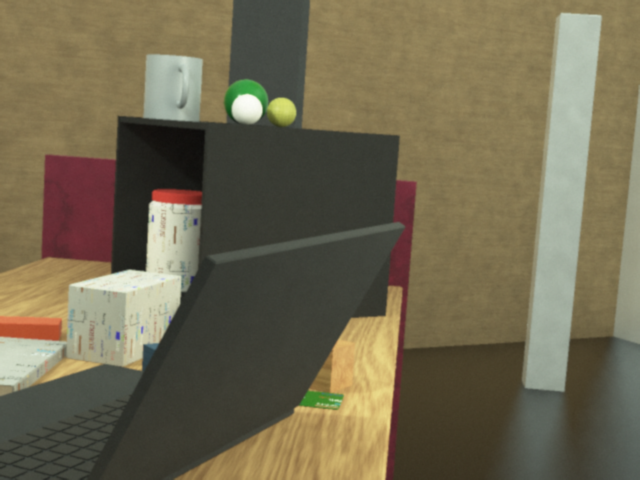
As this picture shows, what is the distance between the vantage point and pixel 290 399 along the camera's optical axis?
85.0 cm

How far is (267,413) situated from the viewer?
814 millimetres

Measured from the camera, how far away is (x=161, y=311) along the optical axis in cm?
108.2

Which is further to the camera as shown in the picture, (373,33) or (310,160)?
(373,33)

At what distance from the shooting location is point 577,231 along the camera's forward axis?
3689mm

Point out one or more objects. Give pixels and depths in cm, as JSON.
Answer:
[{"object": "laptop", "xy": [201, 366], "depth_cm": 62.0}, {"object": "ball", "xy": [247, 109], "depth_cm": 136.9}]

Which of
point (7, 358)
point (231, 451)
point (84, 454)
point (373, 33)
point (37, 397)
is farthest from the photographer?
point (373, 33)

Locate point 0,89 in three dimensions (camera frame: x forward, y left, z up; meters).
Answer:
(3.365, 1.101, 0.519)

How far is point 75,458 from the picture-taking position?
698 mm

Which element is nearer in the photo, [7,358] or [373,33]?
[7,358]

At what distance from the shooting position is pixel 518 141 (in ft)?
14.710

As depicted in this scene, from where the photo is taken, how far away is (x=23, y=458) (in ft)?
2.272

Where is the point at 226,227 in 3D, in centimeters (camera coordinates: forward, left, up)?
(123.2, 11.8, 1.6)

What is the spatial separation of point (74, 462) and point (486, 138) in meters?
3.866

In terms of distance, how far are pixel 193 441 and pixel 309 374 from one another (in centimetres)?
17.9

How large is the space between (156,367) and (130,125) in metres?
0.957

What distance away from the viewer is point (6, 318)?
110.9cm

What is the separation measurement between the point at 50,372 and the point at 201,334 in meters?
0.435
